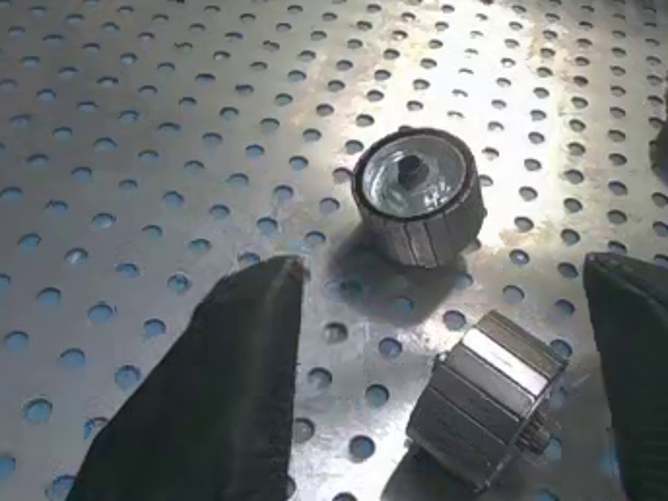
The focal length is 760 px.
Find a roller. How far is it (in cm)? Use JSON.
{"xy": [486, 399], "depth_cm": 15.5}
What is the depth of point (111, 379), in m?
0.183
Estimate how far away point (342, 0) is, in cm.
31.8
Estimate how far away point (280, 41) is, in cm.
29.0
